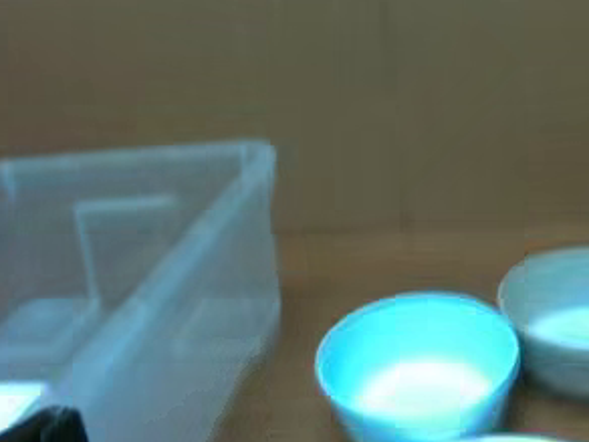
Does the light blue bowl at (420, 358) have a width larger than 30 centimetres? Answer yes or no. no
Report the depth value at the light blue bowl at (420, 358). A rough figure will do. 0.45 metres
